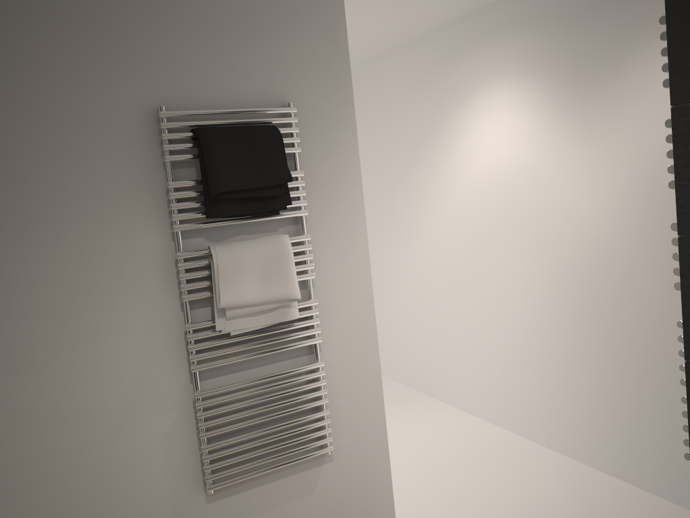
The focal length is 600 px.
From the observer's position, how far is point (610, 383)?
297cm

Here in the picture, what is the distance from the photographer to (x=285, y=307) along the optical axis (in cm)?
205

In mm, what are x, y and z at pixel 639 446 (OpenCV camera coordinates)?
(1414, 994, 2865)

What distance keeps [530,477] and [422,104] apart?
7.78 feet

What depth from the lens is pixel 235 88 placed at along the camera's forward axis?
2.03 m

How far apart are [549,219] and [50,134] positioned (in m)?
2.42

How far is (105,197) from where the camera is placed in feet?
6.06

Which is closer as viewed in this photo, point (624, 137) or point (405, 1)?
point (624, 137)

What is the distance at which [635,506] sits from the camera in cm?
275

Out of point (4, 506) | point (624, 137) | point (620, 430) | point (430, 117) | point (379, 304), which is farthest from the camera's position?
point (379, 304)

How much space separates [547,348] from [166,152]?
2368mm

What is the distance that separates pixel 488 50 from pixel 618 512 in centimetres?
246

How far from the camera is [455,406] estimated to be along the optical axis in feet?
13.6

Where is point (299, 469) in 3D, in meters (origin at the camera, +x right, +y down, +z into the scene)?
(-0.17, 0.84, 2.18)

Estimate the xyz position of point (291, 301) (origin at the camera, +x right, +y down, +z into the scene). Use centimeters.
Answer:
(-18, 21, 205)

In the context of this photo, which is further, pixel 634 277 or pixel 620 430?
pixel 620 430

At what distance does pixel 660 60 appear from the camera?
8.28 feet

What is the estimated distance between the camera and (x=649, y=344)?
2749 millimetres

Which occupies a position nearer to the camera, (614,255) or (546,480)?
(614,255)

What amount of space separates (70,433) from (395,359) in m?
3.23

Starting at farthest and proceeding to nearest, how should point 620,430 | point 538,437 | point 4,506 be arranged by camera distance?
point 538,437
point 620,430
point 4,506

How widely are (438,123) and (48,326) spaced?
2.78m

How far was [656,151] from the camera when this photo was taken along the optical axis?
2593 millimetres
